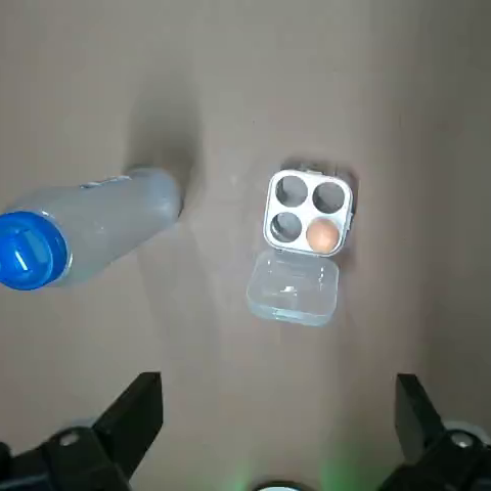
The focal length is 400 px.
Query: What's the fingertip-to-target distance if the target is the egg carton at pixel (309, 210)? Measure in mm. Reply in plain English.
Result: The egg carton at pixel (309, 210) is 360 millimetres away.
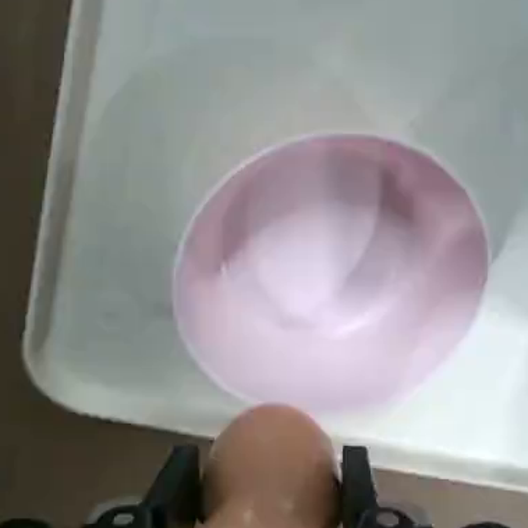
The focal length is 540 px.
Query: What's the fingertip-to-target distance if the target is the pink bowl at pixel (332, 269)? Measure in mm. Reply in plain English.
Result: The pink bowl at pixel (332, 269) is 110 millimetres away.
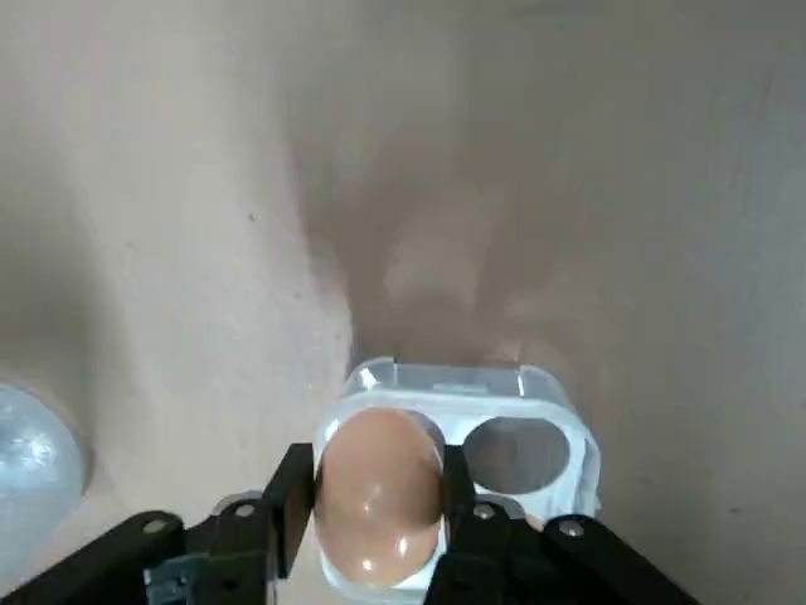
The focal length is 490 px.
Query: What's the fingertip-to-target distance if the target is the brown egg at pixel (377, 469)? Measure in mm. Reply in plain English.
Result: The brown egg at pixel (377, 469) is 18 millimetres away.
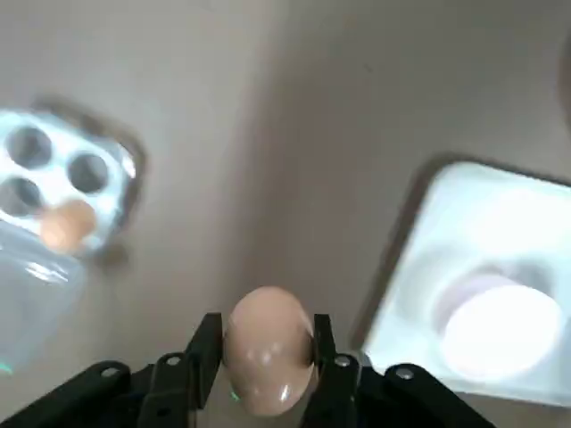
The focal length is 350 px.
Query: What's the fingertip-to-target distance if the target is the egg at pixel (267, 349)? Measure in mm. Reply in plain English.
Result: The egg at pixel (267, 349) is 17 millimetres away.
